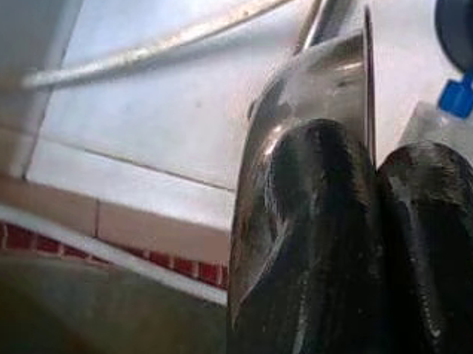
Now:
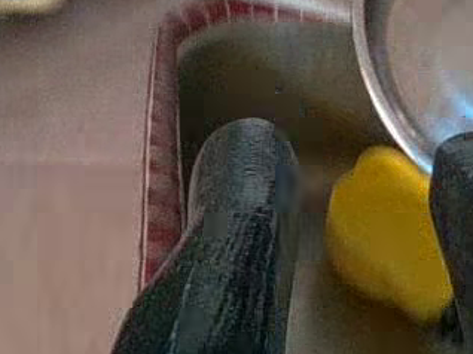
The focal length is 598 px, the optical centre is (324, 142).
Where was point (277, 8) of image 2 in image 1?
[63, 245]
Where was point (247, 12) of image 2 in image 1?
[28, 244]
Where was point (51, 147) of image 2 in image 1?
out of view
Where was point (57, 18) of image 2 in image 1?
out of view
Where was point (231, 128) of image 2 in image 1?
on the gripper
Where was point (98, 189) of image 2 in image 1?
out of view
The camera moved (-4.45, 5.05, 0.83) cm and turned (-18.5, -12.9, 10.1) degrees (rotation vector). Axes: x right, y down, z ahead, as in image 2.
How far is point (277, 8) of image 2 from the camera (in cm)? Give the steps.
In image 1: (63, 245)
Lens distortion: small
Corrected for the turn = (63, 245) rotated by (18.5, 12.9, -10.1) degrees = (217, 80)
Parallax in y = 80 − 8 = 72 px
Pixels from centre = 80 − 142 = -62 px
Depth = (focal length × move down − pixels from centre × move ahead) ÷ parallax = (598 × 5.05 − (-62) × 0.83) ÷ 72 = (3019.9 − (-51.46)) ÷ 72 = 3071.36 ÷ 72 = 42.7 cm
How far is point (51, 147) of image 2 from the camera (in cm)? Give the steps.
In image 1: out of view, so can't triangulate
Depth by eye ≈ 25.4 cm
